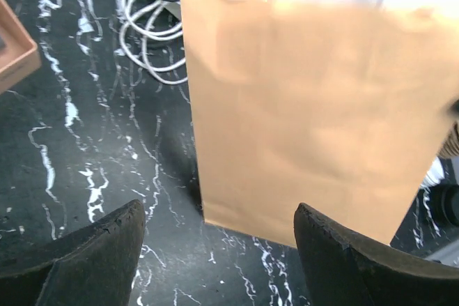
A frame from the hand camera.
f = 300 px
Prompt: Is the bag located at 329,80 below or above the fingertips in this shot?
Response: above

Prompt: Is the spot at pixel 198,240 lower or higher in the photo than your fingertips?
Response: lower

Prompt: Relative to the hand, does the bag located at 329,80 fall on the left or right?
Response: right

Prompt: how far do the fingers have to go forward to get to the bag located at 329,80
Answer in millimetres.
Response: 93

